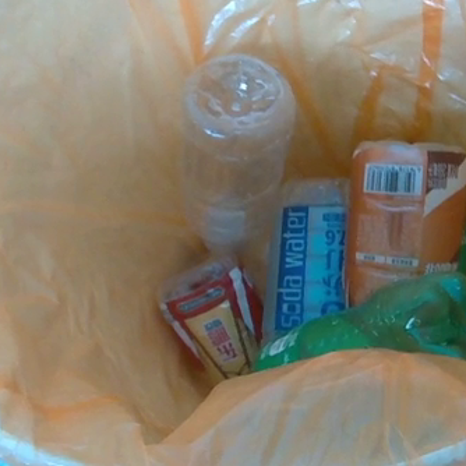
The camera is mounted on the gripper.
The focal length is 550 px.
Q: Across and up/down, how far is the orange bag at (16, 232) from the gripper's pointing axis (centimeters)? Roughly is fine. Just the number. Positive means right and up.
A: (-10, -3)
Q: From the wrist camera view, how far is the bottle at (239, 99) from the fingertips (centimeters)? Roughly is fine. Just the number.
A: 21
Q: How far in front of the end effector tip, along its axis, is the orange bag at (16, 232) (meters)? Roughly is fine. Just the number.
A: 0.14
